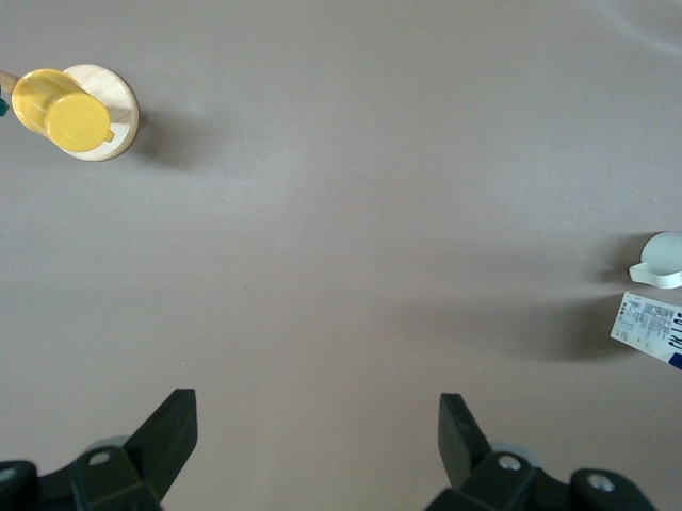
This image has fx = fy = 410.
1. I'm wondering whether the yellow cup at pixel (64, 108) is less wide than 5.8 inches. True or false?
true
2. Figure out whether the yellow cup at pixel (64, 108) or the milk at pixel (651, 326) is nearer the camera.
Looks like the yellow cup.
